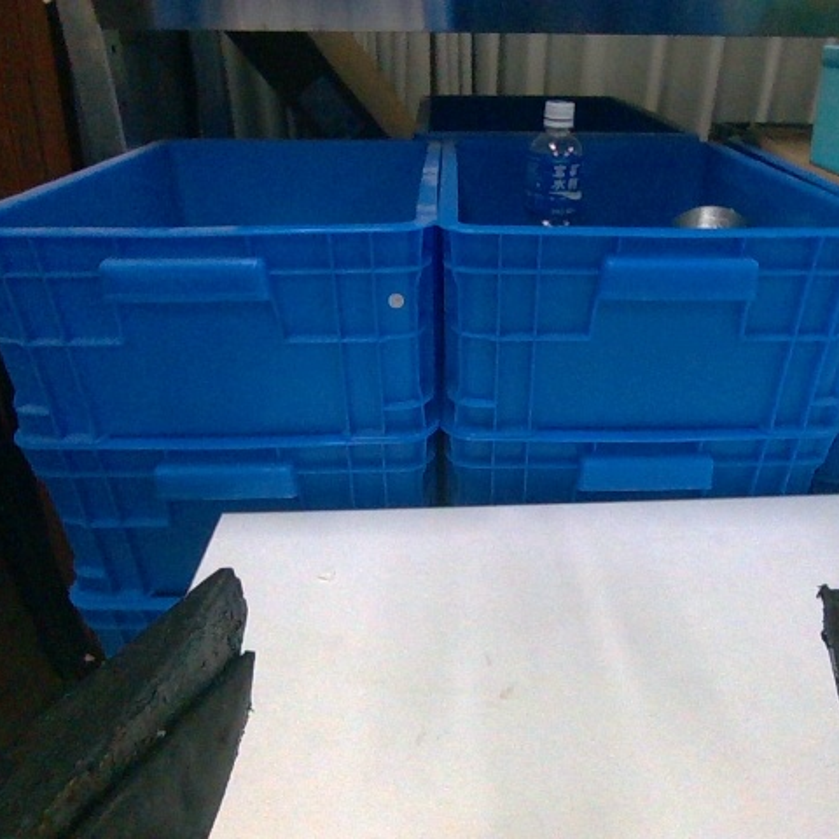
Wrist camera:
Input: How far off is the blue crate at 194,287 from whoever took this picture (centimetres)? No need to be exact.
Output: 44
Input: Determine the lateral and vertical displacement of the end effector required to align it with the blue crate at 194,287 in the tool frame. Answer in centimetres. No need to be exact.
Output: 18 left, then 7 down
